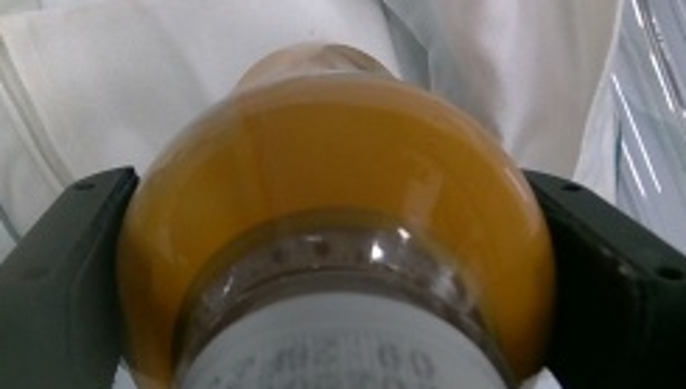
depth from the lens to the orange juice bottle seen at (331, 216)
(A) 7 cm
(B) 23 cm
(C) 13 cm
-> (A) 7 cm
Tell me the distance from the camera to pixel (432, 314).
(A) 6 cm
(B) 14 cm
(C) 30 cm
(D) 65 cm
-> (A) 6 cm
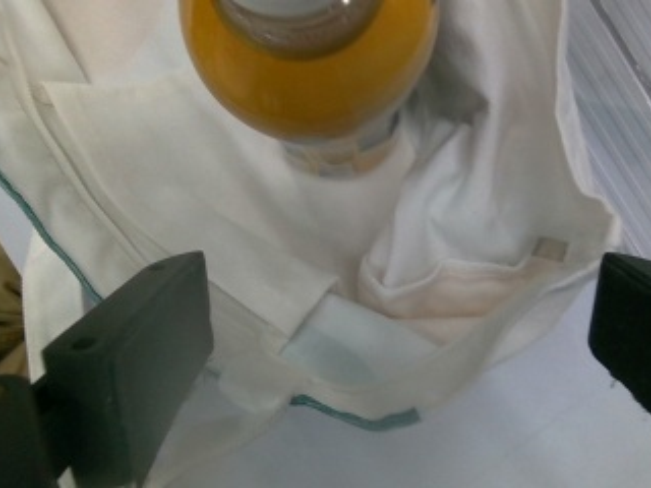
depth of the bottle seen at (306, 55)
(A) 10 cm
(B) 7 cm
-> (A) 10 cm
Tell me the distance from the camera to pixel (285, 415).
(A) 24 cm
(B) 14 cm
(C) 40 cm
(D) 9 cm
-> (A) 24 cm
